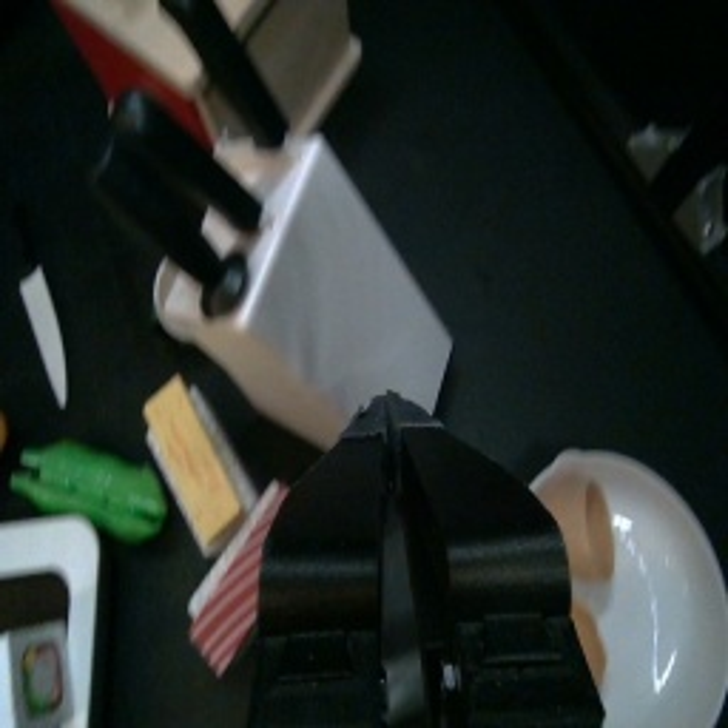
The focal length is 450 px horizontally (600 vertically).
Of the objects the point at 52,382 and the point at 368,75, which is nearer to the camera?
the point at 52,382

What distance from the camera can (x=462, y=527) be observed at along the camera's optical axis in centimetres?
7.6

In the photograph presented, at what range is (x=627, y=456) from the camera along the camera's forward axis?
0.27 metres

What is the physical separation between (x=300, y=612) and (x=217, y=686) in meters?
0.22

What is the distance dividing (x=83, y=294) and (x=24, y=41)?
215 mm

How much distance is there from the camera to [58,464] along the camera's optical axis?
25.2 centimetres

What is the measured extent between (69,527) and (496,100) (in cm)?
36.1

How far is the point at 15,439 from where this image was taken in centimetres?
28.7

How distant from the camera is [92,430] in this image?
0.941ft

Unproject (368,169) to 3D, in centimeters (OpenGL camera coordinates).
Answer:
(0.1, 10.9, -33.7)

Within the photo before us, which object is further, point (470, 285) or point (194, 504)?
point (470, 285)

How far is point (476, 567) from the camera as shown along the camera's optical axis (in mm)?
71

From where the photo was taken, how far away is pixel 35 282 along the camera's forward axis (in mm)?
319

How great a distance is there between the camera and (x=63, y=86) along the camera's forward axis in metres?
0.37

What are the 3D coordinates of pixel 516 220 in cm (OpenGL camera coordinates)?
(10.8, 7.6, -32.0)

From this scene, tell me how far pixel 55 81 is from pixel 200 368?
0.827ft

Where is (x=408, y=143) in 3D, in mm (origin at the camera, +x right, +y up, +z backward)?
(32, 126, -343)

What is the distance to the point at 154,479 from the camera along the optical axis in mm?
257

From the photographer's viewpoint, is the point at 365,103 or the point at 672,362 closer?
the point at 672,362

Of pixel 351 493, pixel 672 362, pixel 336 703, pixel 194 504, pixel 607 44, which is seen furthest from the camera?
pixel 607 44

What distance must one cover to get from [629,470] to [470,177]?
0.18m

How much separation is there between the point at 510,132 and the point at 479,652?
13.15 inches

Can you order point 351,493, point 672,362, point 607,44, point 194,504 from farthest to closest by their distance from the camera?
point 607,44, point 672,362, point 194,504, point 351,493
